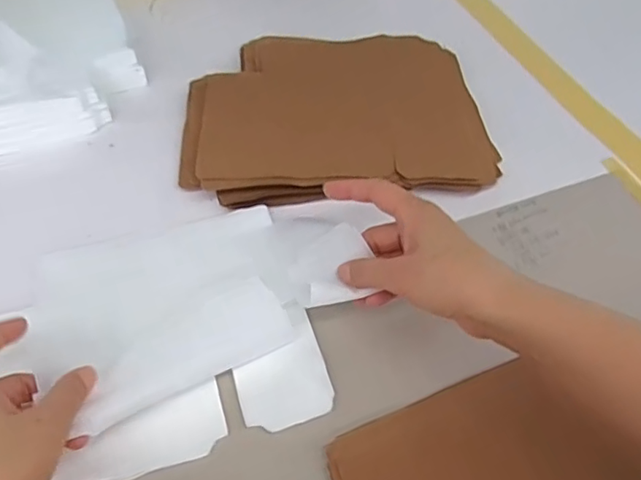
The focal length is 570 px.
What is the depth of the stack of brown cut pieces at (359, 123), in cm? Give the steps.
Endpoints: (178, 180), (500, 154)
Actual size ~ 31.0 cm
Size in pixels = sqrt((500 - 178)**2 + (180 - 154)**2) = 323 px
Distance from the camera = focal length * actual size / size in pixels = 570 * 31.0 / 323 = 54.7 cm
